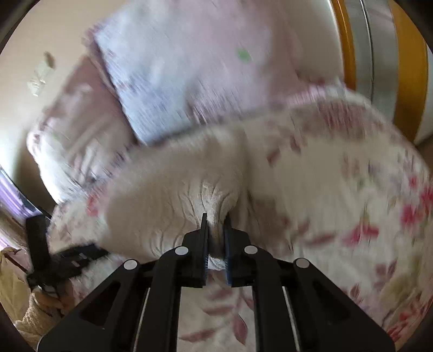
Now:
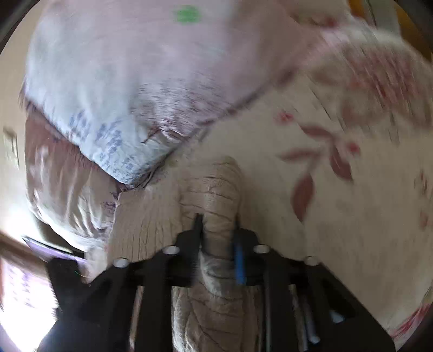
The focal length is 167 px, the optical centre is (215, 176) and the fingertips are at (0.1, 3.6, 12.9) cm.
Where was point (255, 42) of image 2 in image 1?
[268, 82]
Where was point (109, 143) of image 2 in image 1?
[153, 102]
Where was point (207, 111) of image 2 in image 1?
[228, 110]
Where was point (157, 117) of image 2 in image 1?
[198, 102]
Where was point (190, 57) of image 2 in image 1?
[234, 77]
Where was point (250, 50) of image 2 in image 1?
[264, 85]
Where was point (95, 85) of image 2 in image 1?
[172, 63]
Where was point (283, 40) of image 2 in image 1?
[283, 85]
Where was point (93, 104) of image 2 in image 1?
[162, 73]
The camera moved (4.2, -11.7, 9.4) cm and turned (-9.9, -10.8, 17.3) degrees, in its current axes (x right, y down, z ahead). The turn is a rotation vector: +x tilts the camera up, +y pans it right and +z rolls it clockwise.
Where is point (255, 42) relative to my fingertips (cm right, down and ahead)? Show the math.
Match in image 1: (268, 82)
Lens distortion: significant, but it mostly cancels in the depth
With the camera's turn undone = (268, 82) rotated by (9.9, 10.8, -17.3) degrees = (272, 11)
Parallax in y = 11 − 42 = -31 px
Pixels from centre = 11 − 176 = -165 px
Depth = (focal length × move down − pixels from centre × move ahead) ÷ parallax = (167 × (-11.7) − (-165) × 9.4) ÷ (-31) = (-1953.9 − (-1551)) ÷ (-31) = -402.9 ÷ (-31) = 13.0 cm
Right of the camera ≈ 4.1 cm
Down from the camera ≈ -14.1 cm
Offset = (right, down, depth) − fingertips = (4.1, -14.1, 13.0) − (0.1, 3.6, 12.9) = (4.0, -17.7, 0.1) cm
Between the fingers? no
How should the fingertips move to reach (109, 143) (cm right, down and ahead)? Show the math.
Match in image 1: (153, 102)
Lens distortion: too large to triangulate
Estimated depth ≈ 21.2 cm
Right of the camera ≈ -16.1 cm
Down from the camera ≈ -4.9 cm
Offset = (right, down, depth) − fingertips = (-16.1, -4.9, 21.2) − (0.1, 3.6, 12.9) = (-16.2, -8.5, 8.3) cm
Between the fingers? no
